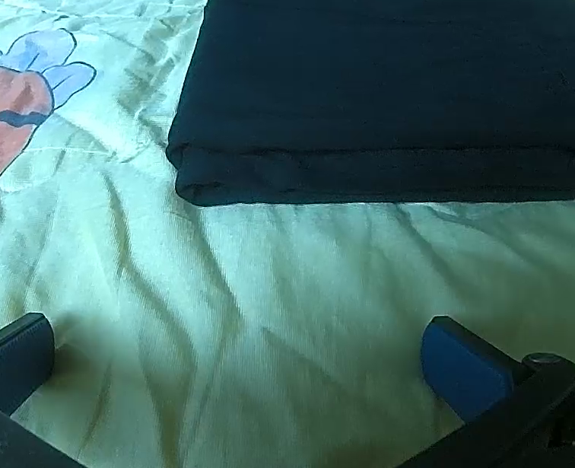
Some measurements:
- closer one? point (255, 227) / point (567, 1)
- Point (255, 227) is nearer the lens.
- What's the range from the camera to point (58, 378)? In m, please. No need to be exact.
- Point (58, 378) sits about 0.13 meters away.
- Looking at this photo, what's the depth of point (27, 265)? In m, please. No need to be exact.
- It's about 0.16 meters away.
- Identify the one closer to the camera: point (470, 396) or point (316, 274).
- Point (470, 396), it seems.
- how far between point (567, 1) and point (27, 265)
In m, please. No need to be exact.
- roughly 0.33 meters
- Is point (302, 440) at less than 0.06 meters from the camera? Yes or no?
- No.
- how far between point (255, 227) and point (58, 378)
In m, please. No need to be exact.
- About 0.08 meters apart.
